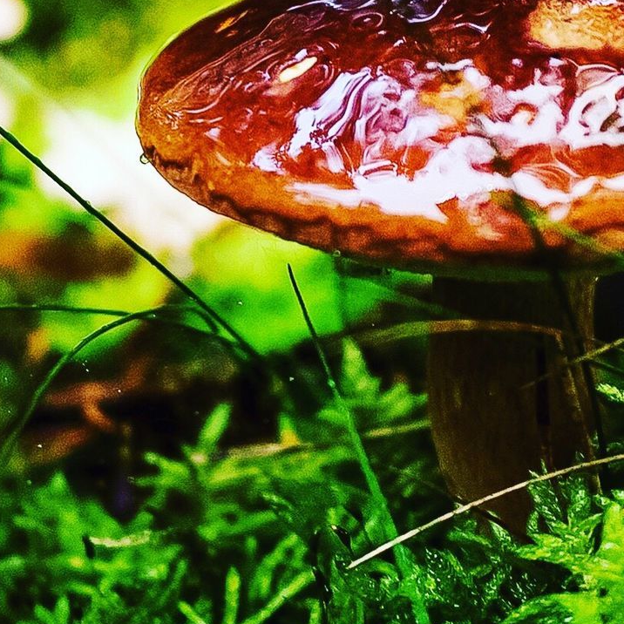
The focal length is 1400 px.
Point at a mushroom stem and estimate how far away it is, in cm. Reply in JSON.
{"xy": [511, 387], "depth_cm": 17.8}
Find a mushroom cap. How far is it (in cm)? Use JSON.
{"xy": [494, 107], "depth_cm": 14.2}
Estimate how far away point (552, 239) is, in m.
0.14
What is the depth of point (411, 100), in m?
0.14
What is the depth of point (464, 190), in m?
0.14
